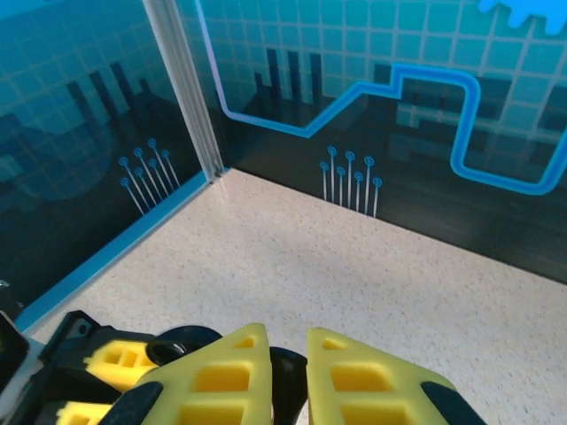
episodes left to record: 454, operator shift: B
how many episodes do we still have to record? 454 episodes
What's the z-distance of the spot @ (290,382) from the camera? 9 cm
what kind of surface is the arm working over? A pale, finely speckled surface, bordered by dark panels with blue graphics.
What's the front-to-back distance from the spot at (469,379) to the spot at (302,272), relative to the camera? 16 cm
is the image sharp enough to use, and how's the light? It's reasonably clear and evenly lit, though a bit soft and grainy.
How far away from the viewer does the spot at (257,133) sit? 73 cm
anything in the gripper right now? No, nothing can be seen held between the yellow fingers.
